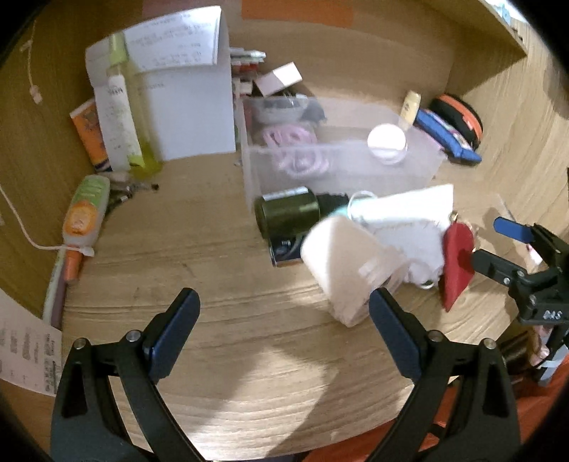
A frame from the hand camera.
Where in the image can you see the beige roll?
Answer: x=338, y=263
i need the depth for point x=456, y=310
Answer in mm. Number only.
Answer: 165
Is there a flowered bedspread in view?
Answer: No
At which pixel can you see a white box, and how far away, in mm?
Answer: x=192, y=106, 224 mm
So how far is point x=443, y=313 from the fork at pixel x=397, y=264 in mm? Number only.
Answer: Not in the image
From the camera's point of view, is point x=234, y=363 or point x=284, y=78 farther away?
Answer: point x=284, y=78
